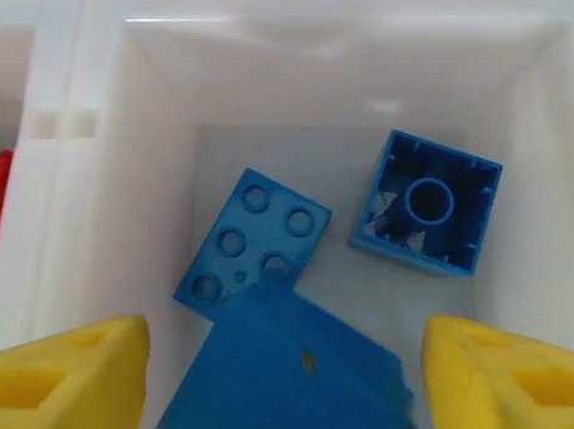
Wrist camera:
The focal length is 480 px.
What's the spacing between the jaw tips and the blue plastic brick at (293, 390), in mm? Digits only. 10
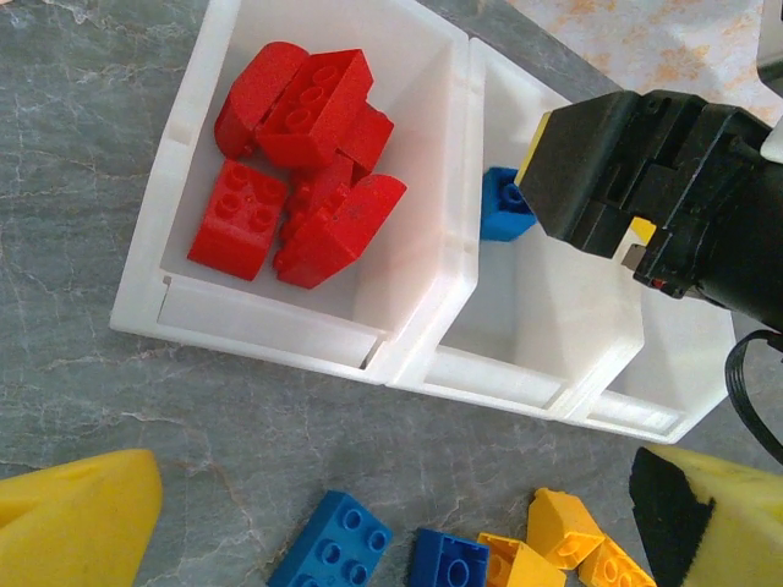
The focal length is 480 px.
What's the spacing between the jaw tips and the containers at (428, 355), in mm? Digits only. 132
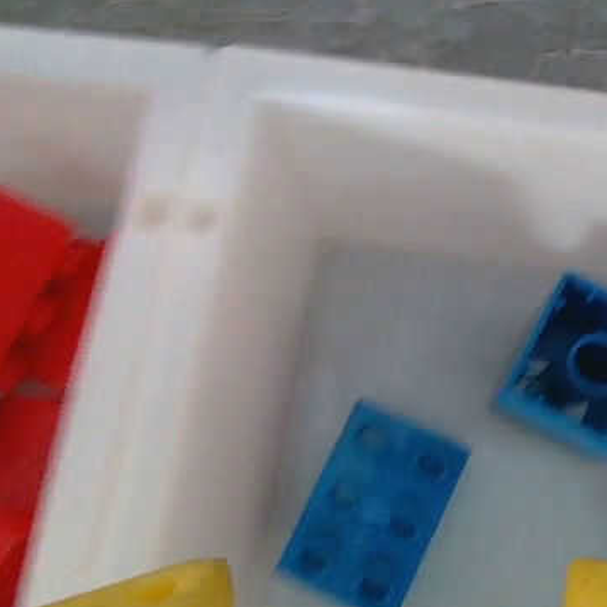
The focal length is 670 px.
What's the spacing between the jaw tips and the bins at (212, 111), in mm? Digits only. 92
